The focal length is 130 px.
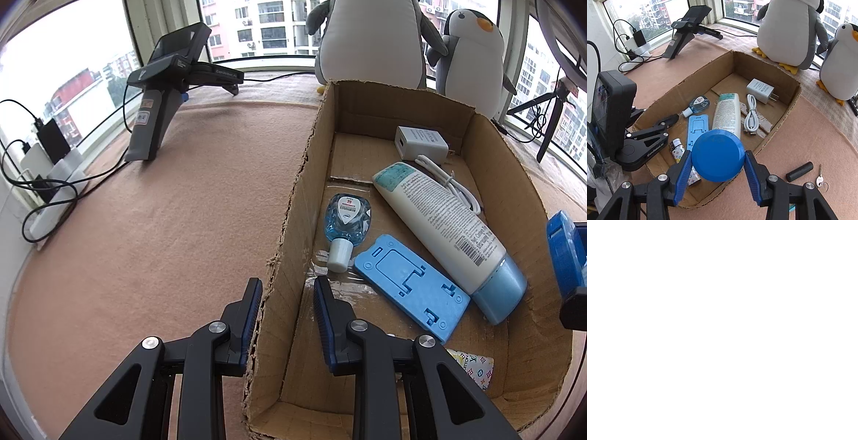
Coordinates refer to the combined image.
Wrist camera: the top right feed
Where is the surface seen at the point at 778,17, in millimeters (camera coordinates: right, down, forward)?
(139, -229, 233)

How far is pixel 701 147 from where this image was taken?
10.8 centimetres

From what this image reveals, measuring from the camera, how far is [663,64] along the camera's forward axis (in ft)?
1.213

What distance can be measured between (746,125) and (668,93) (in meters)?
0.144

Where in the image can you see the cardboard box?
(779, 119)

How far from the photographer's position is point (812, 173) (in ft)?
0.549

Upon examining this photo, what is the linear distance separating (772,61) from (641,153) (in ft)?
1.219

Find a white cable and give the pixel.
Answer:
(751, 119)

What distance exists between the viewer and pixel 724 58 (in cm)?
25.7

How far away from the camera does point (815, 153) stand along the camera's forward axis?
0.186m

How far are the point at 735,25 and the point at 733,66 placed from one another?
1.079 ft

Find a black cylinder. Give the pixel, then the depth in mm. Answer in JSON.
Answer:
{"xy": [799, 171], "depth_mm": 162}

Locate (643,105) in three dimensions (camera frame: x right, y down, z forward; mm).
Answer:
(-201, -14, 282)

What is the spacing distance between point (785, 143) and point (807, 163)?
5.7cm

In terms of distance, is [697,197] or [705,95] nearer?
[697,197]

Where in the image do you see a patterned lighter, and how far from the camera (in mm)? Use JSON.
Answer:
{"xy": [677, 150], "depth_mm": 194}

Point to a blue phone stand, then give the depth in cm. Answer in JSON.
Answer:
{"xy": [697, 129], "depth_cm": 21.9}

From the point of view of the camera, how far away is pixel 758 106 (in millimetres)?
242

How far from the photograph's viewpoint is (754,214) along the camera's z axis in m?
0.144

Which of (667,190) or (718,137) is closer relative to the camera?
(667,190)

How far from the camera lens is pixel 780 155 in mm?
193

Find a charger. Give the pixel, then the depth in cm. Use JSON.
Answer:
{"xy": [760, 91], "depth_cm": 23.2}
